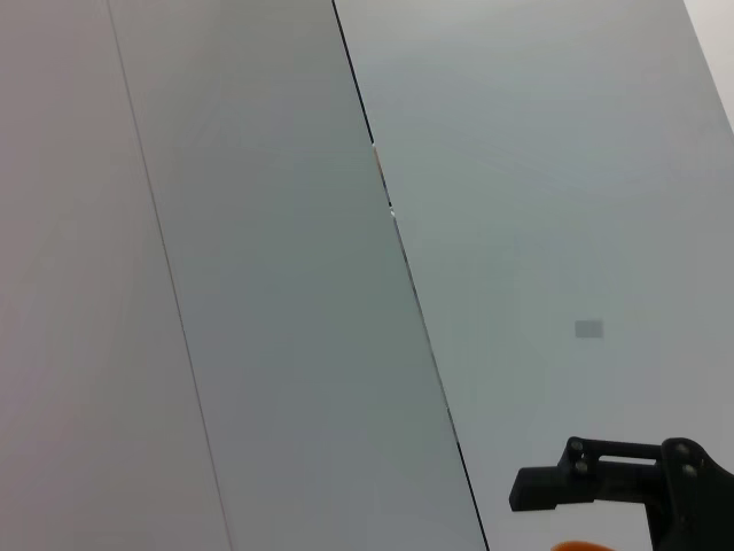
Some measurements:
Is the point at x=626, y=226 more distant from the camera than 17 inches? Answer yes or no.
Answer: yes
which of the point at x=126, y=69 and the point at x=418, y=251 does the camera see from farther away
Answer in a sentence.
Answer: The more distant is the point at x=418, y=251.
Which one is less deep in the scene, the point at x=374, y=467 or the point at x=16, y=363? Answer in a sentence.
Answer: The point at x=16, y=363 is nearer.
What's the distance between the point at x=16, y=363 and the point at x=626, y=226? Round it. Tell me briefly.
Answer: Looks like 25 inches.
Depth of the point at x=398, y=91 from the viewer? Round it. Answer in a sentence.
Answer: It's 37 inches away.
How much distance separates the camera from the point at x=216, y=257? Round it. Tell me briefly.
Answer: 26 inches from the camera.
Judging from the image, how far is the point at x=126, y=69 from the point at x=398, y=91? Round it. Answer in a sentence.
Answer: It's about 16 inches.
